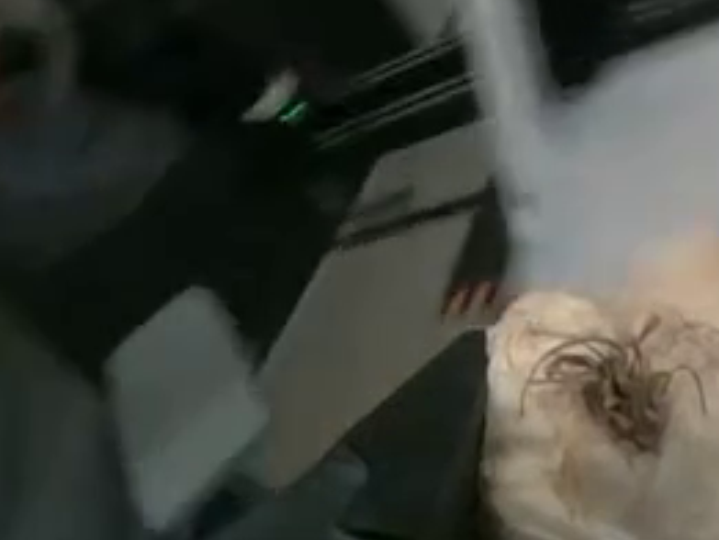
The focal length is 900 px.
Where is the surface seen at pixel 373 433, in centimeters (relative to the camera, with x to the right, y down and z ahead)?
(0.2, 1.4, 7.7)

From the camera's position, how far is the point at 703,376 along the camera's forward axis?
83mm

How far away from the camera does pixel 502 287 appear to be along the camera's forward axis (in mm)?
352

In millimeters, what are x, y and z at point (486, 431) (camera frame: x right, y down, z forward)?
(12, 15, 83)

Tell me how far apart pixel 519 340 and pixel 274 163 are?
0.512 metres

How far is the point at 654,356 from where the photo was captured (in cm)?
8.6

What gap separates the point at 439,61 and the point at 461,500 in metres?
0.476

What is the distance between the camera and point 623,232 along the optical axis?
0.323 m

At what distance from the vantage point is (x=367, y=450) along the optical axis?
0.244 feet

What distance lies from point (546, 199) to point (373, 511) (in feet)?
1.040

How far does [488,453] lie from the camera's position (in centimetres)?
8.3

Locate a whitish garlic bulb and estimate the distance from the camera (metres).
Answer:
(629, 486), 0.077 metres

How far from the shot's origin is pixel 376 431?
7.8 cm

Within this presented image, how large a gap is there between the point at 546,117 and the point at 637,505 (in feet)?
1.093

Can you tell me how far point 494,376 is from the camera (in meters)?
0.089

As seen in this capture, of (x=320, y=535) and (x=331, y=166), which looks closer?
(x=320, y=535)
